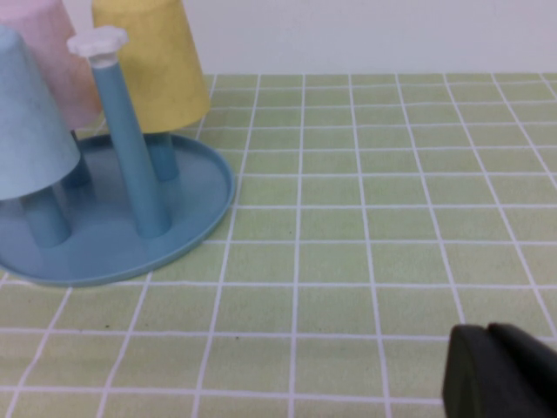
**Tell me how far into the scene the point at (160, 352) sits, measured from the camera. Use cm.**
30.6 cm

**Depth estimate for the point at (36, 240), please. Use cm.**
37.7 cm

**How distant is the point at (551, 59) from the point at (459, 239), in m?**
0.311 m

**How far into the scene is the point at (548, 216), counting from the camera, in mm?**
384 mm

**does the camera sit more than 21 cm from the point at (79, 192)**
yep

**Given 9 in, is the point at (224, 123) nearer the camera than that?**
nope

